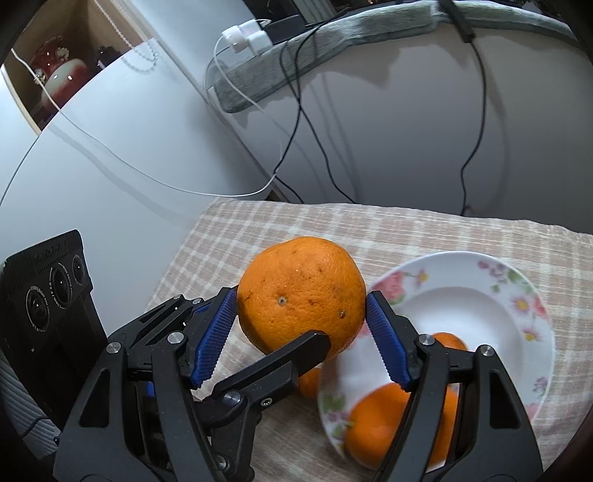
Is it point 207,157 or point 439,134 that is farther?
point 207,157

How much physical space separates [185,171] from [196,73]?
0.228 meters

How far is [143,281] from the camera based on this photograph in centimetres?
37.4

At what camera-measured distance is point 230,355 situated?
225mm

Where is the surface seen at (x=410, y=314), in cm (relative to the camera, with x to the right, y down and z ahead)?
(8.7, 6.2, 15.4)

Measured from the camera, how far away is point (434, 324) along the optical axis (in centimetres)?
14.4

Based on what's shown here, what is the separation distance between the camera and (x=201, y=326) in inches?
3.16

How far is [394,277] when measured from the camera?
0.162m

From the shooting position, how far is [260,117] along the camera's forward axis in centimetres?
41.6

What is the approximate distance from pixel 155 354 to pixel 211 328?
0.026 m

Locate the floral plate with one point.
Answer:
(534, 308)

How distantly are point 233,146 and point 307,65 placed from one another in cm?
29.2

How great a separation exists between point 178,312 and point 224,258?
0.661 ft

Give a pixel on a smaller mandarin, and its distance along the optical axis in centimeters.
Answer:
[450,339], 10.8 centimeters

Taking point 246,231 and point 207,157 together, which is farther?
point 207,157

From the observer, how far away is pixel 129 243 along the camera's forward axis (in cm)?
34.8

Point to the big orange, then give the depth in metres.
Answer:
[301,295], 0.100 metres

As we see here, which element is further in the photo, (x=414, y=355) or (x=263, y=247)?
(x=263, y=247)

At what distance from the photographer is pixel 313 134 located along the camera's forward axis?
1.305ft

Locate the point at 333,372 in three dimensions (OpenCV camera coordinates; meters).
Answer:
(0.026, 0.100, 0.143)
